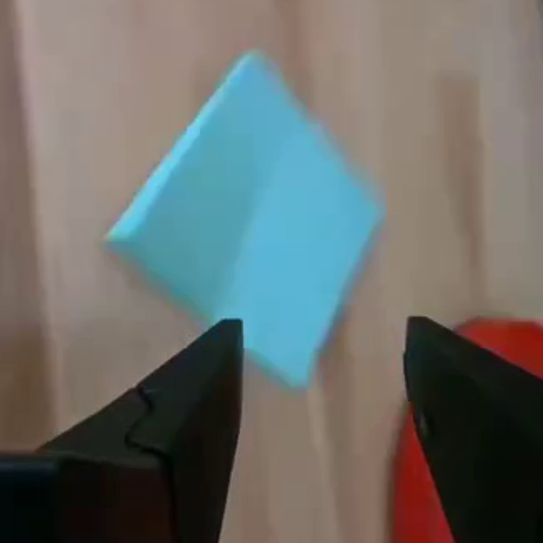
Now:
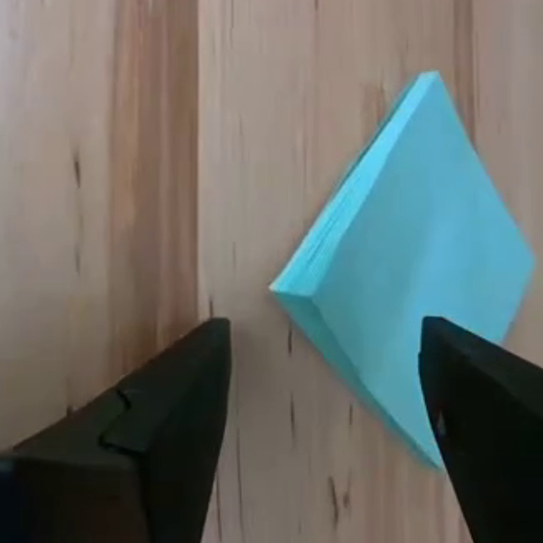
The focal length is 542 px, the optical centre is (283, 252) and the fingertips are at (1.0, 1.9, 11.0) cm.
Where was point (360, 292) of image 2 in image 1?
[190, 238]
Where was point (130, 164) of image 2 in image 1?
out of view
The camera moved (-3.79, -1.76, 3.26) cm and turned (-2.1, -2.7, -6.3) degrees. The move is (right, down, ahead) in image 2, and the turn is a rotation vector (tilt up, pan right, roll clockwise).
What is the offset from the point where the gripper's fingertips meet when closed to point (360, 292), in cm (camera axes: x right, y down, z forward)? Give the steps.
Same point in image 1: (190, 238)
Lens distortion: small
Without the rotation = (190, 238) rotated by (2.1, 2.7, 6.3) degrees = (219, 210)
Shift in x = 219 - 360 = -141 px
Pixels from centre = 219 - 283 = -64 px
Depth = (focal length × move right - pixels from centre × move ahead) / shift = (542 × (-3.79) - (-64) × 3.26) / (-141) = (-2054.18 - (-208.64)) / (-141) = -1845.54 / (-141) = 13.1 cm
Right of the camera = (x - centre x) × depth / focal length = (360 - 283) × 13.1 / 542 = 1.9 cm
Down from the camera = (y - centre y) × depth / focal length = (292 - 252) × 13.1 / 542 = 1.0 cm
From the fingertips = (right, down, depth) - fingertips = (1.9, 1.0, 13.1) - (1.0, 1.9, 11.0) = (0.9, -0.9, 2.1) cm
Would the fingertips close on that exact spot? no
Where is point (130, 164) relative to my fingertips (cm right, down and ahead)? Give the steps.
Same point in image 1: out of view, so can't triangulate
Depth by eye ≈ 10.0 cm
Right of the camera = (x - centre x) × depth / focal length = (130 - 283) × 10.0 / 542 = -2.8 cm
Down from the camera = (y - centre y) × depth / focal length = (164 - 252) × 10.0 / 542 = -1.6 cm
From the fingertips = (right, down, depth) - fingertips = (-2.8, -1.6, 10.0) - (1.0, 1.9, 11.0) = (-3.8, -3.5, -1.0) cm
Would the fingertips close on that exact spot? no
